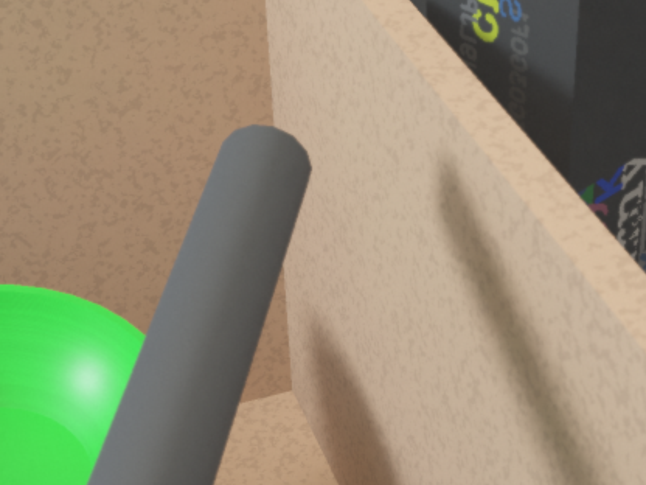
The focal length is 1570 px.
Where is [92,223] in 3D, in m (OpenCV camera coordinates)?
(-0.081, -0.007, 0.554)

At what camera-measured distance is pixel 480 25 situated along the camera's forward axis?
0.418 meters

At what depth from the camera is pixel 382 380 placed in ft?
1.595

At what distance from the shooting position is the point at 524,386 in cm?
36.3

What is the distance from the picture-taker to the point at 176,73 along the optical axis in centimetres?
53.3

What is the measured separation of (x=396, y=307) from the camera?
1.487 feet

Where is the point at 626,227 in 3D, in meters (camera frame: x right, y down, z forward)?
(0.087, -0.004, 0.449)

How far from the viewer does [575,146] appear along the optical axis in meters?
0.413

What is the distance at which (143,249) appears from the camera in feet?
1.861

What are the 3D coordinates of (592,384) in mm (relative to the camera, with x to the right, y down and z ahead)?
(56, 29, 323)

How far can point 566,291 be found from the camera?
32.6cm

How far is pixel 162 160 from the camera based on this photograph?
1.803ft
